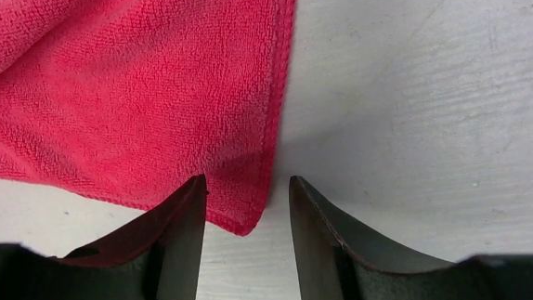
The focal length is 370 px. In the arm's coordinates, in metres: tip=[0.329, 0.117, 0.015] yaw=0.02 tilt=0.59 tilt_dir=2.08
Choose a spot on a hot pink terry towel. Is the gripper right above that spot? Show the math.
Hot pink terry towel: pixel (118, 42)
Spot straight below the gripper: (251, 179)
Error right in the image ≈ -0.051 m
Error up in the image ≈ 0.055 m
Image right, in the arm's axes = (cos(yaw), sin(yaw)) = (cos(0.02), sin(0.02)) = (1.000, 0.020)
Image up, in the arm's axes = (-sin(yaw), cos(yaw)) = (-0.020, 1.000)
Move = error right × image right + error up × image up = -0.051 × (1.000, 0.020) + 0.055 × (-0.020, 1.000) = (-0.052, 0.054) m
Target = tip + move = (0.329, 0.117) + (-0.052, 0.054) = (0.277, 0.171) m
Distance to move = √((-0.052)² + 0.054²) = 0.075 m
Lined up (within 0.02 m)? 0.075 ≥ 0.02, so no
